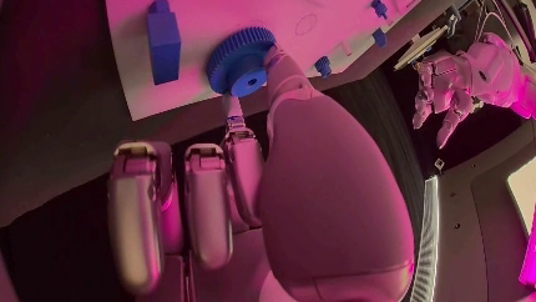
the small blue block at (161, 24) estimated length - 3.2 cm
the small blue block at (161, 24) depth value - 5.4 cm
